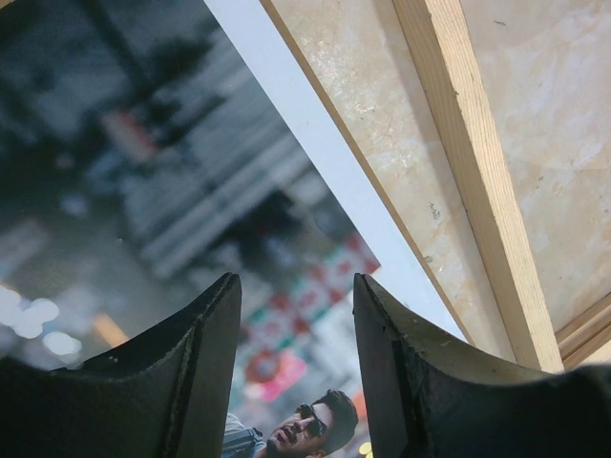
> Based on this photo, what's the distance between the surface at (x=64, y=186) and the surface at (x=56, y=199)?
Approx. 0.6 cm.
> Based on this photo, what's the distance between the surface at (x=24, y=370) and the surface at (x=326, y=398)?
Approx. 19.6 cm.
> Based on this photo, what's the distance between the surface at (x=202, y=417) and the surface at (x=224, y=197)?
Approx. 9.6 cm.
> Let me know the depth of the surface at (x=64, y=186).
Approx. 14.5 cm.
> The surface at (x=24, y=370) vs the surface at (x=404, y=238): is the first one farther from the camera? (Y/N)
N.
